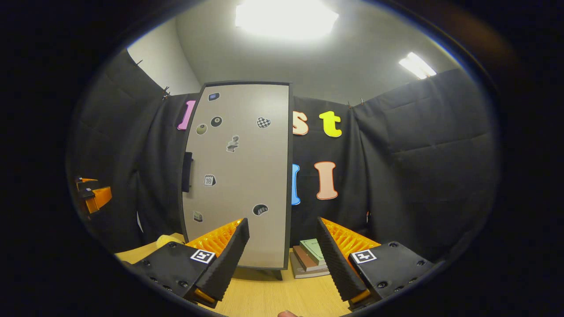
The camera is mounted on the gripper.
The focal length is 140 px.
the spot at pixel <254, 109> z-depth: 46 cm
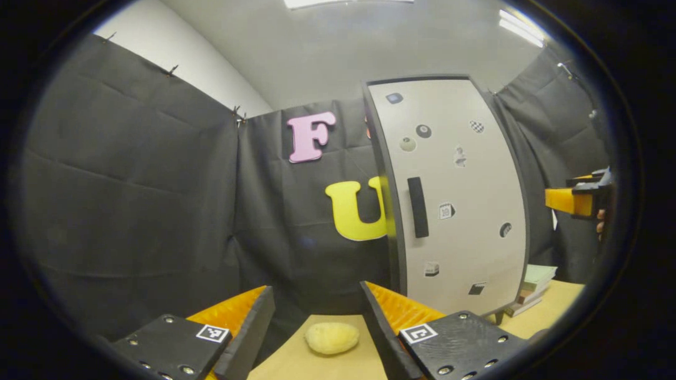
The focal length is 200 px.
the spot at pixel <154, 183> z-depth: 58 cm
